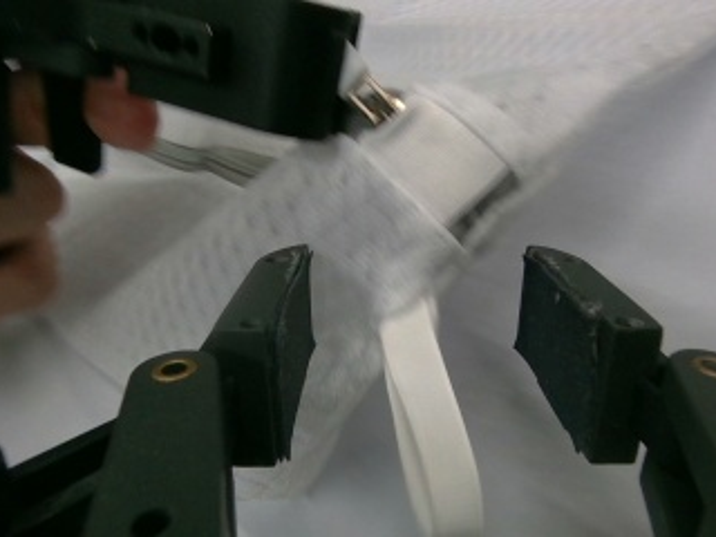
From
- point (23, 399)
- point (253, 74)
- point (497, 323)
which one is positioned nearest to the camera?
point (253, 74)

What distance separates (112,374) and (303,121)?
0.125m

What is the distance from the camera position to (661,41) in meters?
0.169

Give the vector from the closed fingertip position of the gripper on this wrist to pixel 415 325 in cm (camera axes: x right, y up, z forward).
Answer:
(-0.5, -0.4, -1.9)

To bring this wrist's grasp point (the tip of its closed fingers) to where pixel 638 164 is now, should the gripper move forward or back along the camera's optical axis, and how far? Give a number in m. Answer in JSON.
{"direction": "forward", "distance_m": 0.037}

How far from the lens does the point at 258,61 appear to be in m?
0.083

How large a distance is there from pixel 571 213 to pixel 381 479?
97mm

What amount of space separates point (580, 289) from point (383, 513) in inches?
3.17

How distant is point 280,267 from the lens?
89mm

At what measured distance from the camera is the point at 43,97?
120 millimetres

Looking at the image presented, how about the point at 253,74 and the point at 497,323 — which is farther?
the point at 497,323

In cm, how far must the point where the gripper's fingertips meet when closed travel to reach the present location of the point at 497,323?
3.7

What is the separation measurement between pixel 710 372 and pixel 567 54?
0.157m

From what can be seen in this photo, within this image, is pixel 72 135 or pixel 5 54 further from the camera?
pixel 72 135

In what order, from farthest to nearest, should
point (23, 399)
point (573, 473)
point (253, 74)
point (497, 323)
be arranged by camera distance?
1. point (23, 399)
2. point (497, 323)
3. point (573, 473)
4. point (253, 74)

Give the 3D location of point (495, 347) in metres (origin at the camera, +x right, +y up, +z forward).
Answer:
(0.039, -0.022, 0.134)

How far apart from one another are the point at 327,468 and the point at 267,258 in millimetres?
71

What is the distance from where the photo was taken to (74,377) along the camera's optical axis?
177mm

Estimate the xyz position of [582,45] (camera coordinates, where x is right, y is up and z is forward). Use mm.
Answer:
(87, 86, 182)

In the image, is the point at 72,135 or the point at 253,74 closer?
the point at 253,74

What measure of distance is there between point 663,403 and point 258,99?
0.257 feet

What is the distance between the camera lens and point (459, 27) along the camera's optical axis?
0.718 ft

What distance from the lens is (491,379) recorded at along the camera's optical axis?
0.130m

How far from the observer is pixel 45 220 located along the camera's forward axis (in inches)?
6.05

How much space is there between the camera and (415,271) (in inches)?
3.85

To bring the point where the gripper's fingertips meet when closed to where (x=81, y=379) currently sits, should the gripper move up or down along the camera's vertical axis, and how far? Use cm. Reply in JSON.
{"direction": "down", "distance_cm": 3.2}

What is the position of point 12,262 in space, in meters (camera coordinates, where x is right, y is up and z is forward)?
(-0.102, 0.002, 0.150)
